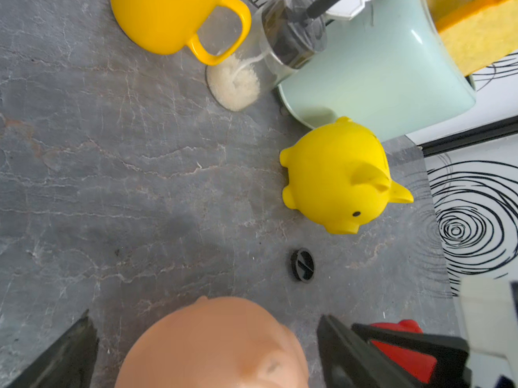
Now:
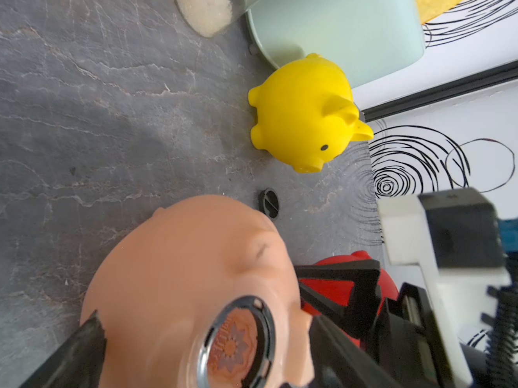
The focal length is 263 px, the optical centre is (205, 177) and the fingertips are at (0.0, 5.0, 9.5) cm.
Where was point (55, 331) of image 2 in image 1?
out of view
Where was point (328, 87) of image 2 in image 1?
[358, 155]
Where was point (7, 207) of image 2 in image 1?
[67, 288]
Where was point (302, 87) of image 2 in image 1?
[330, 154]
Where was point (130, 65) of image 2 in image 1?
[166, 152]
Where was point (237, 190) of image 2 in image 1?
[267, 253]
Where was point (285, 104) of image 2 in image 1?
[313, 170]
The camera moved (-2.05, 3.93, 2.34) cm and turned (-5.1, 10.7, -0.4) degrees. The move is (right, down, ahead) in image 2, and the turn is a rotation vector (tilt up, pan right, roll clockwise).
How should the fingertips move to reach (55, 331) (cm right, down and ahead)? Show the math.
In image 1: out of view, so can't triangulate
Depth ≈ 14.3 cm
Right of the camera ≈ -8.2 cm
Down from the camera ≈ 7.9 cm
Offset = (right, down, depth) − fingertips = (-8.2, 7.9, 14.3) − (0.0, 5.0, 9.5) = (-8.2, 2.9, 4.8) cm
Between the fingers? no
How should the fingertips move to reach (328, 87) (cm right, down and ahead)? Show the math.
In image 1: (358, 155)
Lens distortion: small, but non-square pixels can throw off triangulation
Depth ≈ 26.0 cm
Right of the camera ≈ 12.2 cm
Down from the camera ≈ -8.3 cm
Offset = (right, down, depth) − fingertips = (12.2, -8.3, 26.0) − (0.0, 5.0, 9.5) = (12.2, -13.3, 16.5) cm
Between the fingers? no
